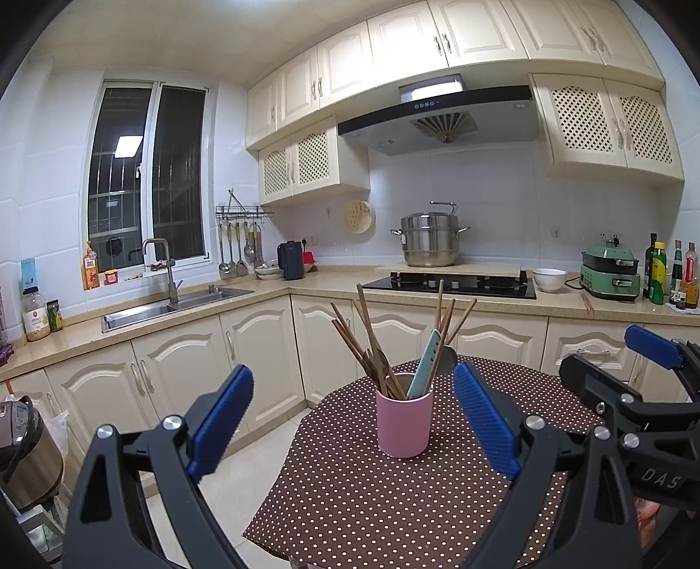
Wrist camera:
* **line length point (229,138) to the brown polka-dot cloth at (372,495) (inches):** 79
* **line length the light teal utensil at (425,366) to the steel pot at (431,241) (inches):** 34
* **line length point (348,444) to the beige kitchen counter at (306,285) (inches):** 43
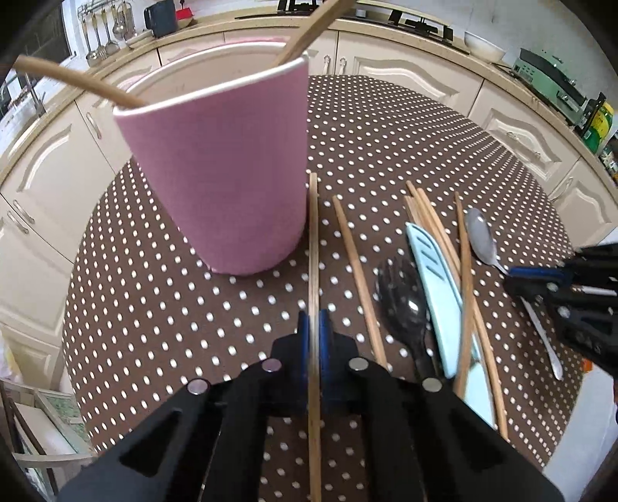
* **line length the pink holder at (216,185) to point (162,330) (inches):** 4
* **line length point (304,195) to the bench at (154,309) (inches):** 4
* **line length point (303,262) to point (479,88) (inches):** 26
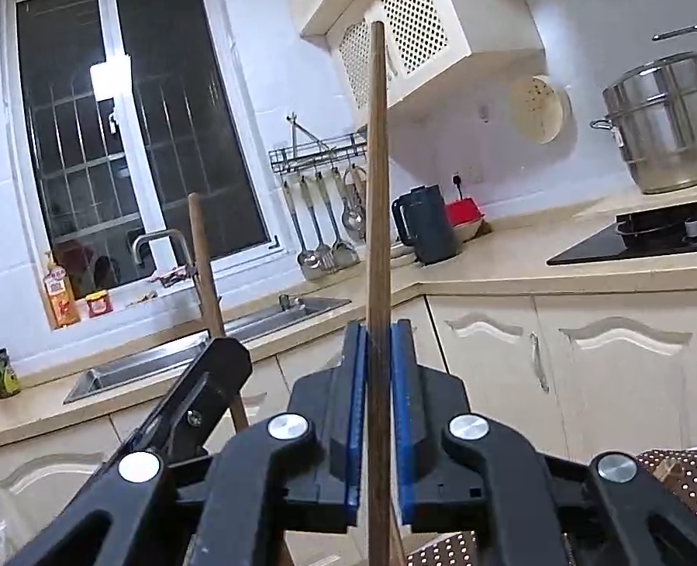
* **line length the darker wooden chopstick at (376,170) to point (263,330) (inches):** 46
* **line length point (150,191) to point (672,181) (inches):** 61
* **line length point (153,116) to point (346,229) (inches):** 33
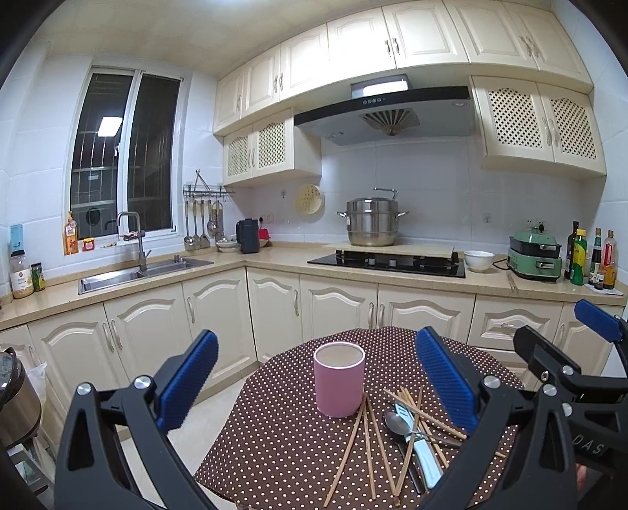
* **line length the white bowl at (479,261) to the brown polka-dot cloth at (283,436) (inches):** 38
* **line length the sink at (130,275) to the metal spoon at (395,417) (inches):** 51
* **line length point (293,77) to the empty pink cup at (340,379) (inches):** 60
